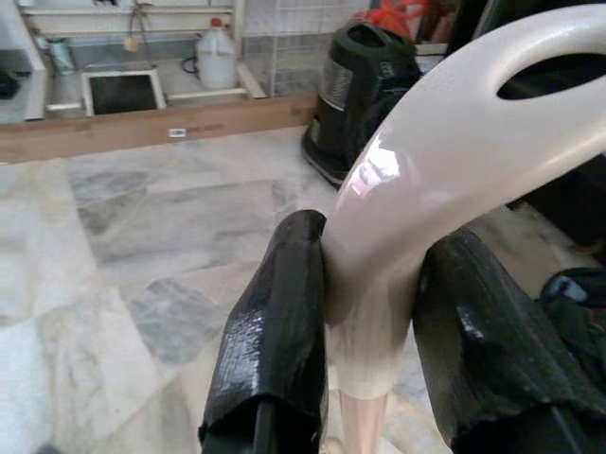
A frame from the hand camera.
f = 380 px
Which has the lower depth value, the spot at pixel (103, 216) or the spot at pixel (220, 304)?
=> the spot at pixel (220, 304)
Which one is more distant from the lens: the spot at pixel (105, 279) or the spot at pixel (404, 319)?
=> the spot at pixel (105, 279)
Say the depth of the spot at pixel (84, 168).
=> approximately 115.2 centimetres
need distance the spot at pixel (267, 179) to the spot at pixel (404, 319)
=> approximately 113.5 centimetres
The spot at pixel (84, 168) and the spot at pixel (306, 165): distance?
=> approximately 67.9 centimetres
Distance between the spot at pixel (103, 216) and the spot at pixel (220, 304) please
=> approximately 42.7 centimetres
depth from camera for the spot at pixel (306, 165)
=> approximately 126.5 centimetres
